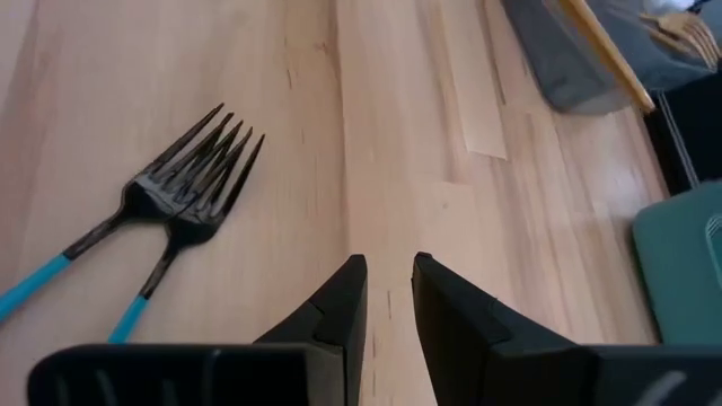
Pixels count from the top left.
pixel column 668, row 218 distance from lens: 283 millimeters
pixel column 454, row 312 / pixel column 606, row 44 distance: 112 millimeters
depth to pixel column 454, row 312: 76 millimeters
